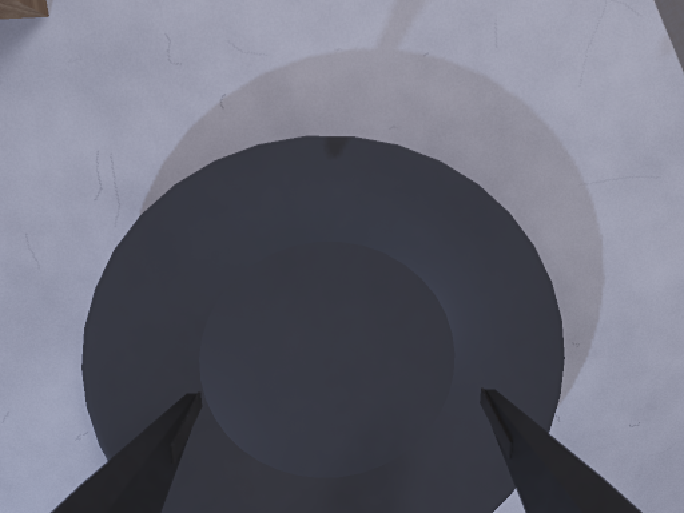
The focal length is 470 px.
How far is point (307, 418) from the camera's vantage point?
22.0cm

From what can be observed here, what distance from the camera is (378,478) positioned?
22.7 cm

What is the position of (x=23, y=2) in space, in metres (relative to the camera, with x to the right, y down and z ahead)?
(-0.111, -0.089, 0.165)

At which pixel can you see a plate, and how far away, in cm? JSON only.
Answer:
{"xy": [325, 331], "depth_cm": 21.1}

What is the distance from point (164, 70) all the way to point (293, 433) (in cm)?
16.7

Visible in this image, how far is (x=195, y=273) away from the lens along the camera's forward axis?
7.72 inches

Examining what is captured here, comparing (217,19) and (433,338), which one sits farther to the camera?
(433,338)

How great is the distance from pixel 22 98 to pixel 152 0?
6.5cm

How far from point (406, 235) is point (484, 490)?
0.125 m

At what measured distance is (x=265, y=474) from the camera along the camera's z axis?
22.3 centimetres

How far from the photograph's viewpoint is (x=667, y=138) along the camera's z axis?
8.02 inches

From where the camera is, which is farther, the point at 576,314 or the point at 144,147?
the point at 576,314

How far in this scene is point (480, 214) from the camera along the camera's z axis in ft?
0.621

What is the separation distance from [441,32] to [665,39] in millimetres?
94

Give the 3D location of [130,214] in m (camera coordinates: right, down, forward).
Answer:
(-0.089, -0.018, 0.199)

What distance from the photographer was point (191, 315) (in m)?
0.203

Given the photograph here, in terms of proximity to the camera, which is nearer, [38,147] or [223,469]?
[38,147]

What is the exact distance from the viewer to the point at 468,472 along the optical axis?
0.723 ft
